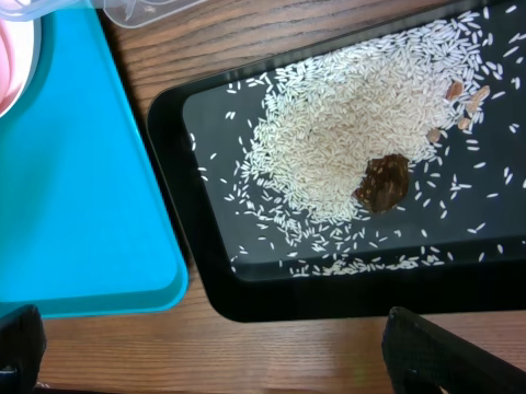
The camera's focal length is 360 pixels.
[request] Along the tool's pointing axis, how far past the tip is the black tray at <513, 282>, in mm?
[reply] Looks like 122 millimetres.
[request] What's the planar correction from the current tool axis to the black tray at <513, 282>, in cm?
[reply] To center the black tray at <513, 282> on the tool axis, the gripper moves 20.3 centimetres to the right and 8.2 centimetres down.
